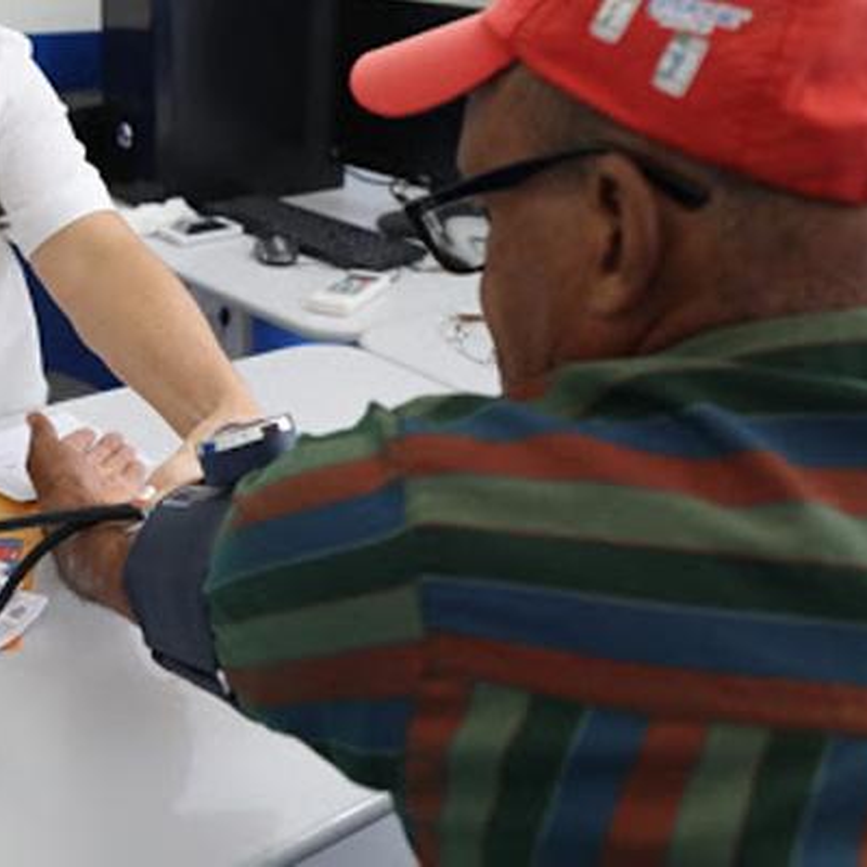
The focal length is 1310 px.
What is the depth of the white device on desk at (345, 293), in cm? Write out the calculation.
Endpoints: (317, 314), (388, 272)
Real size: about 12.3 cm
Size in the image = sqrt((388 - 317)^2 + (314 - 272)^2) = 82 px
Depth = focal length * real size / size in the image = 1310 * 12.3 / 82 = 196.5 cm
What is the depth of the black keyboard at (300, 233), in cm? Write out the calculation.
Endpoints: (214, 200), (409, 266)
Real size: about 34.9 cm
Size in the image = sqrt((409 - 214)^2 + (266 - 200)^2) = 206 px
Depth = focal length * real size / size in the image = 1310 * 34.9 / 206 = 221.9 cm
